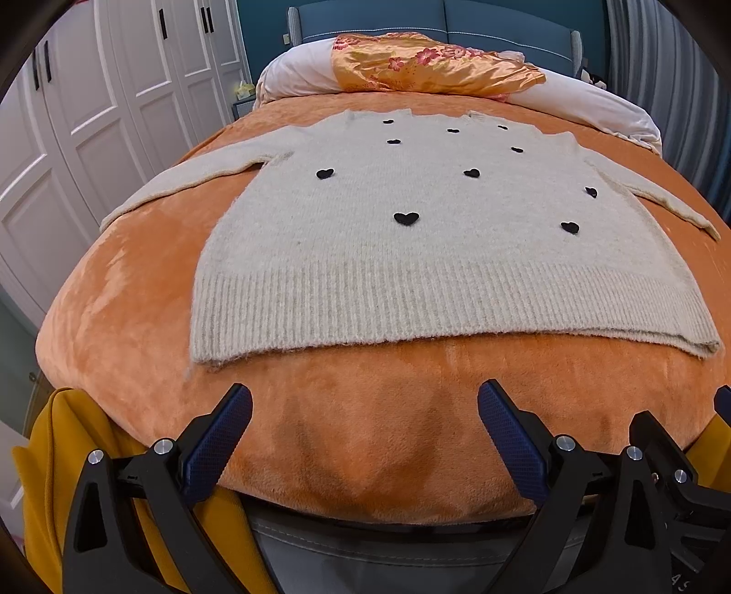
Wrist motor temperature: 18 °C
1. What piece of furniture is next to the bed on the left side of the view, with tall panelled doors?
A white wardrobe
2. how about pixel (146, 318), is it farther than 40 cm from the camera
No.
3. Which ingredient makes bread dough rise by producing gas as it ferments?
Yeast
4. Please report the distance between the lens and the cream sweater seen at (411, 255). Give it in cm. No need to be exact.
19
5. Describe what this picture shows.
A cream knitted sweater with small black hearts is spread out on an orange-covered bed, with two black gripper jaws in the foreground and white wardrobe doors to the left.
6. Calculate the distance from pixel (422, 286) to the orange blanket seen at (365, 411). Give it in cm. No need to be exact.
8
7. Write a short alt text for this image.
Robot grippers in front of a sweater laid flat on a bed.
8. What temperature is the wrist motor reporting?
18 °C
